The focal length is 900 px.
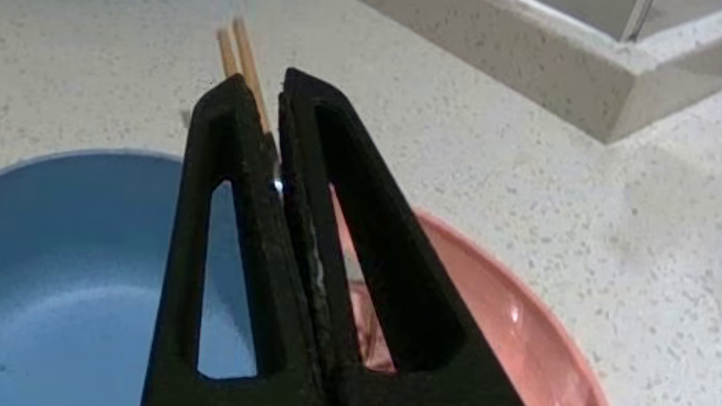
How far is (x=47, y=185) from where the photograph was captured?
0.854ft

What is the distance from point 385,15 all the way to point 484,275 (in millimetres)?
280

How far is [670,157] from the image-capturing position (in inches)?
18.17

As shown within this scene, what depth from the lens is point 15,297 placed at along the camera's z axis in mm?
261

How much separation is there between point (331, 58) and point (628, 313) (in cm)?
20.6

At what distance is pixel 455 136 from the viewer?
1.435ft

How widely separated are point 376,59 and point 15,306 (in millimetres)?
278

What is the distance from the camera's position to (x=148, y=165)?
10.45 inches

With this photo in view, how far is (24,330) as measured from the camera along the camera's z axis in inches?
10.12

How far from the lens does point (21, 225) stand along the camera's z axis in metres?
0.259

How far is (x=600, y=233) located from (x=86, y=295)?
221 millimetres

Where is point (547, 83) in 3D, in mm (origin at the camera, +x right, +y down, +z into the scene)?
(92, -61, 472)

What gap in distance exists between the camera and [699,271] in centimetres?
38.7

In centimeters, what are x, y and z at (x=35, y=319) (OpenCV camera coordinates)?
(-9.9, 3.6, 26.1)

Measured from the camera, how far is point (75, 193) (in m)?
0.265

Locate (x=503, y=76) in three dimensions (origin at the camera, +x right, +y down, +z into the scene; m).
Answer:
(0.073, -0.068, 0.491)

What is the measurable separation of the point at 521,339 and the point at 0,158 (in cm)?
21.2

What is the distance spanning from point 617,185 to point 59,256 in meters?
0.263
